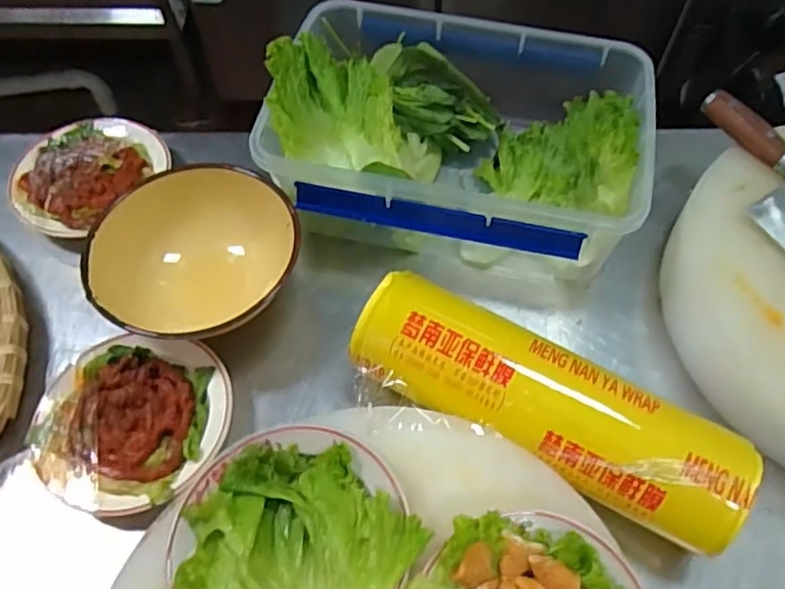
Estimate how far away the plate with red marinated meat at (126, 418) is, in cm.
53.3
